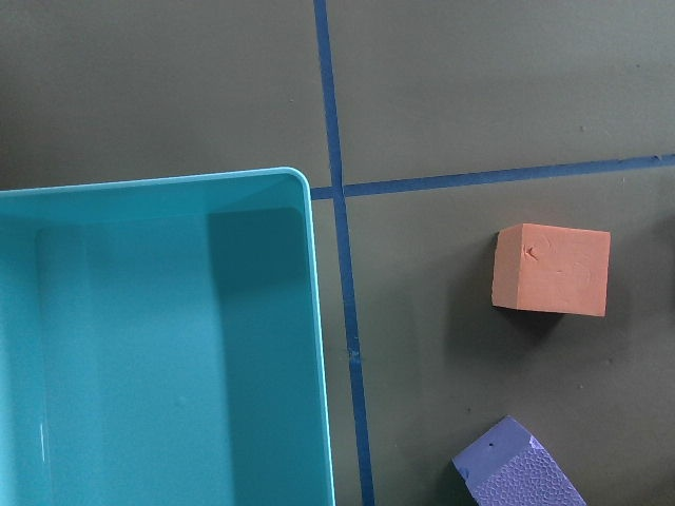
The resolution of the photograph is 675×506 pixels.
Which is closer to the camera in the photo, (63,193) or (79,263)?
(63,193)

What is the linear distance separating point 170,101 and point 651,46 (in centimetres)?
40.4

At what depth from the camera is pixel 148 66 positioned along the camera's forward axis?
406 millimetres

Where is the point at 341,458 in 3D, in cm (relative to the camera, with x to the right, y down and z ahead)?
(0.3, 16.3, 39.6)

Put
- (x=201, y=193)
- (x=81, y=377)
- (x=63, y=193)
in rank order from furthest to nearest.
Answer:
(x=81, y=377)
(x=201, y=193)
(x=63, y=193)

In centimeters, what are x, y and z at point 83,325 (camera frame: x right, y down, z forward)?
(-20.6, 5.6, 39.7)

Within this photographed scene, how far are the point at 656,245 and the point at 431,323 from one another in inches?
7.74

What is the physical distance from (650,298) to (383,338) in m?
0.222

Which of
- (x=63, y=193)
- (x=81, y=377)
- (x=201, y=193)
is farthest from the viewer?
(x=81, y=377)

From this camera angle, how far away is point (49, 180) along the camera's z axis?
402mm

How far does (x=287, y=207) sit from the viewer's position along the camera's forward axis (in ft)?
1.309

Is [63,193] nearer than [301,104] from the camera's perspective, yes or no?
Yes

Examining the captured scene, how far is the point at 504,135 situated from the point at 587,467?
0.917 ft

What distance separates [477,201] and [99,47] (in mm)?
338

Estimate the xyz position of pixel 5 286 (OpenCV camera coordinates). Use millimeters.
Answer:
(-251, 23, 370)

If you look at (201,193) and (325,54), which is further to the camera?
(325,54)

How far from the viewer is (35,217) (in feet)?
1.206

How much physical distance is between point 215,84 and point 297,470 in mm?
322

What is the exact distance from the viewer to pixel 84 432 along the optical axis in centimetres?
39.4

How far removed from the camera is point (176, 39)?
0.407m

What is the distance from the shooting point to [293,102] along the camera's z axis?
40.6 centimetres

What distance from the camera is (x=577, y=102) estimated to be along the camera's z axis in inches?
16.03

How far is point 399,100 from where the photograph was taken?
0.406m
